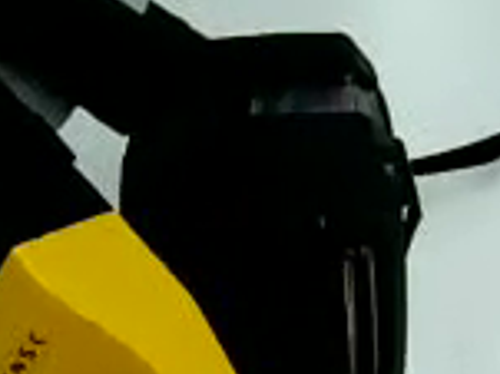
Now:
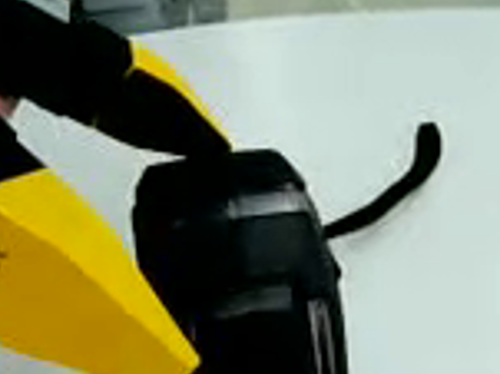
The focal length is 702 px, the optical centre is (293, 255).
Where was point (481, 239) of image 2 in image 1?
out of view
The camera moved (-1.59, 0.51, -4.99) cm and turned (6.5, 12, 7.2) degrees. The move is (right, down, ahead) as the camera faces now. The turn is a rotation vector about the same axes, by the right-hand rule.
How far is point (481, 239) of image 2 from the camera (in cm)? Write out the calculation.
Match in image 1: out of view, so can't triangulate
Depth by eye ≈ 28.4 cm
